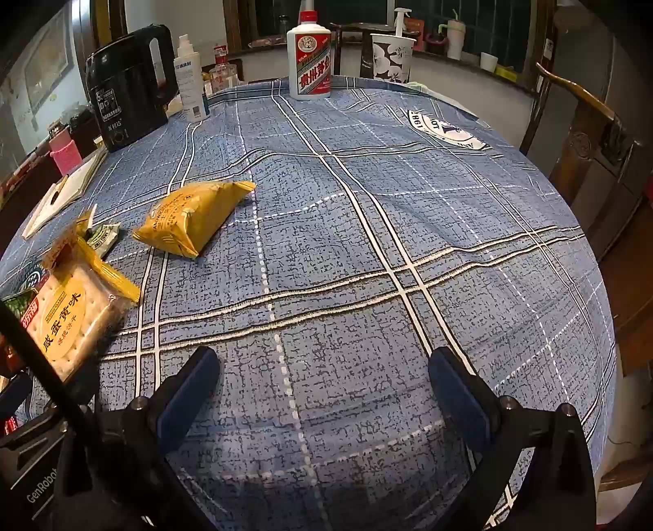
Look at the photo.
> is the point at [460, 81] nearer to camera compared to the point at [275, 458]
no
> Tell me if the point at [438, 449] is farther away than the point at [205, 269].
no
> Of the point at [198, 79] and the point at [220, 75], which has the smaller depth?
the point at [198, 79]
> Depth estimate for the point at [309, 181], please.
7.7 inches
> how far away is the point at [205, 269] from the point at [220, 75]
16.7 inches
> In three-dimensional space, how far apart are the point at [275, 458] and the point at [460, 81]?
61.8 inches
